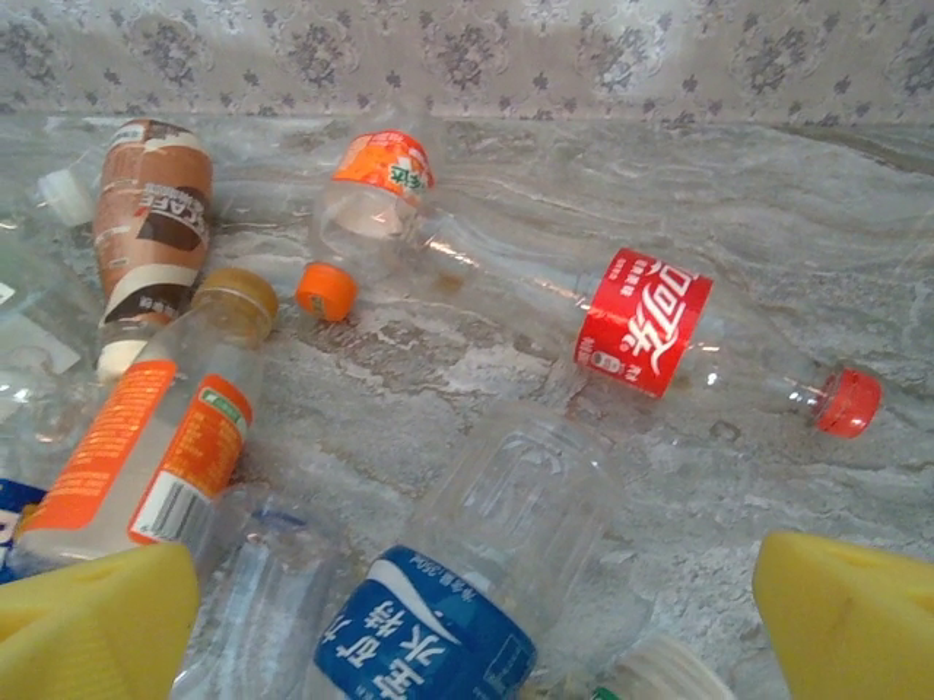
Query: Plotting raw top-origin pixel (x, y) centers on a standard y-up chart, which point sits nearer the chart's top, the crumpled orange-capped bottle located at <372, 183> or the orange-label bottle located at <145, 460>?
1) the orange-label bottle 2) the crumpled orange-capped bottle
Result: 1
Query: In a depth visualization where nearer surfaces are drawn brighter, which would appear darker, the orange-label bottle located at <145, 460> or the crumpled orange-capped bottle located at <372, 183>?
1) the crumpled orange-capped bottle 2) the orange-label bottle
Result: 1
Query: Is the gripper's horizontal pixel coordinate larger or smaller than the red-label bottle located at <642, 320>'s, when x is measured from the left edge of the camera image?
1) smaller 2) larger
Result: 1
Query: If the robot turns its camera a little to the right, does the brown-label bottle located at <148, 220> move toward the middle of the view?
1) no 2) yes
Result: 1
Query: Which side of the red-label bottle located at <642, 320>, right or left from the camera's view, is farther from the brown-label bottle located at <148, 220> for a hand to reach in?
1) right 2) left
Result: 1
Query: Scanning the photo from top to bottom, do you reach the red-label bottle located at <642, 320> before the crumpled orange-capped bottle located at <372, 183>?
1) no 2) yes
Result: 1
